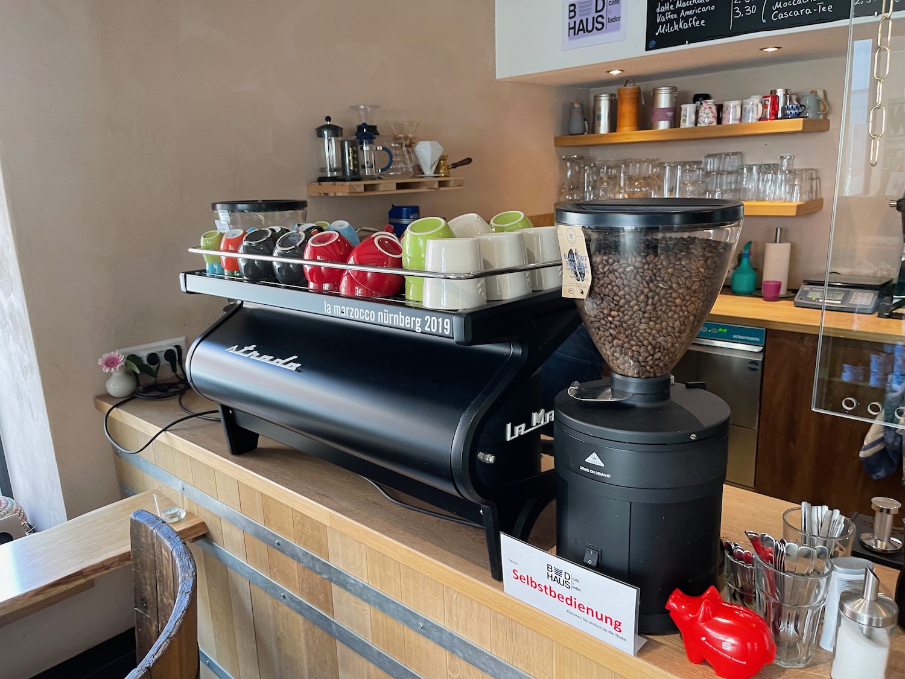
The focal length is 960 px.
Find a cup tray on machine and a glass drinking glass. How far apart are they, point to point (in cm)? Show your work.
Cup tray on machine: at (388, 309), depth ≈ 151.7 cm
Glass drinking glass: at (791, 608), depth ≈ 128.0 cm
Difference in the image plane ≈ 68.8 cm
Depth difference = 151.7 − 128.0 = 23.7 cm
Distance = √(difference in the image plane² + depth difference²) = √(68.8² + 23.7²) = 72.8 cm
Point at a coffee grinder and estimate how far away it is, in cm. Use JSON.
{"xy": [641, 412], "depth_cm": 135.3}
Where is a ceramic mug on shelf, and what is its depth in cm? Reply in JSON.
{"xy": [420, 250], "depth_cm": 154.2}
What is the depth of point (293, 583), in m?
1.910
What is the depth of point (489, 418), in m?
1.453
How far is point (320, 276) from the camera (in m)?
1.699
